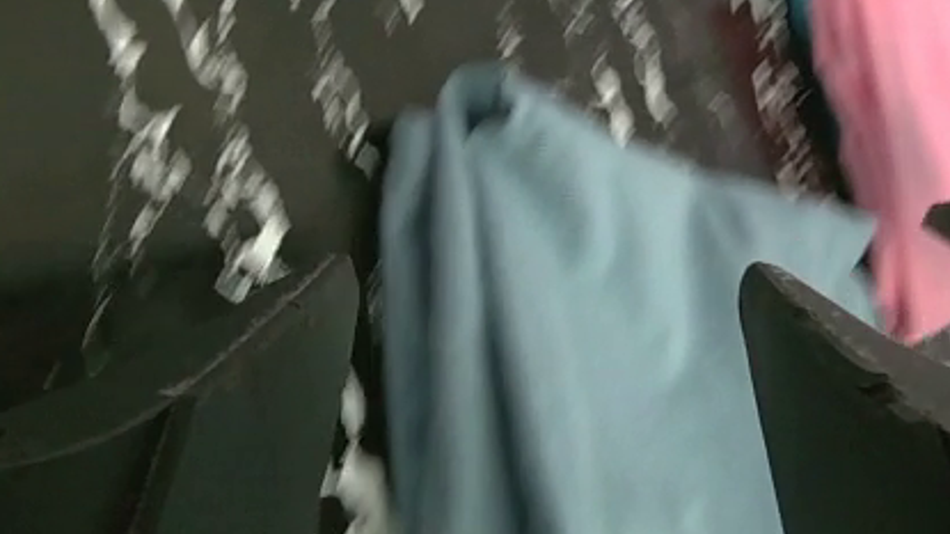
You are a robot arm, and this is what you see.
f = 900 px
Prompt: How much do the fingers need to go left or right to get in line with the blue-grey t-shirt at (580, 397) in meters?
Response: Right 0.007 metres.

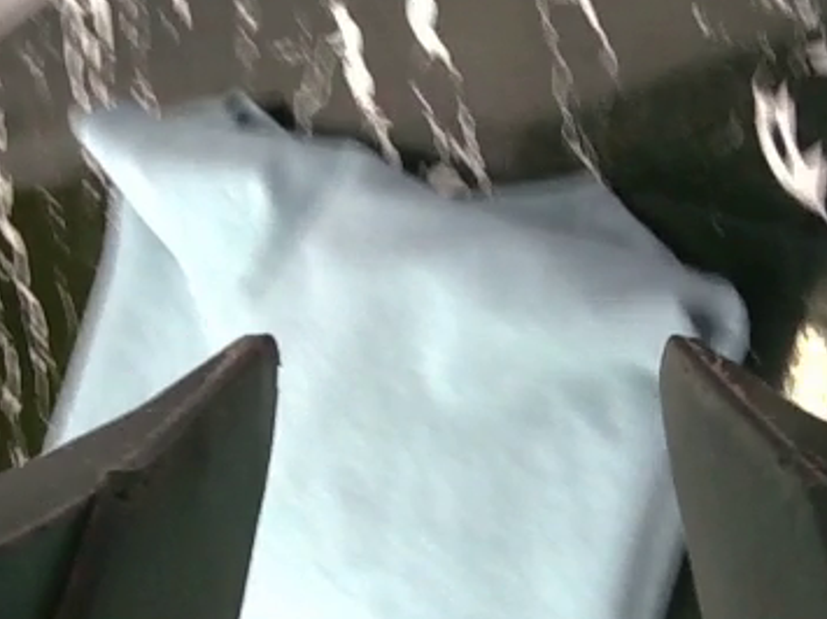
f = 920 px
Prompt: How much do the fingers need to go left or right to get in line with the blue-grey t-shirt at (397, 368) in meters?
Response: Left 0.018 metres.

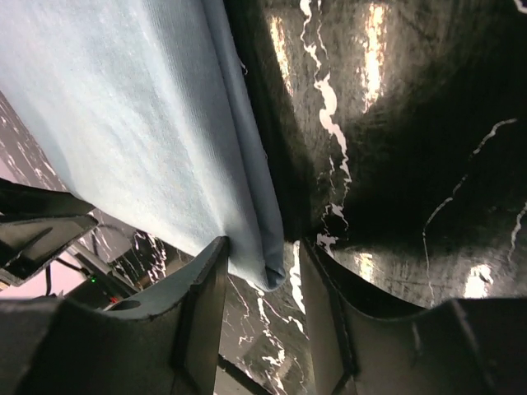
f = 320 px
Prompt: How much do the fingers need to go left or right to get in line with the shirt at (132, 108) in meters?
Response: Left 0.065 metres.

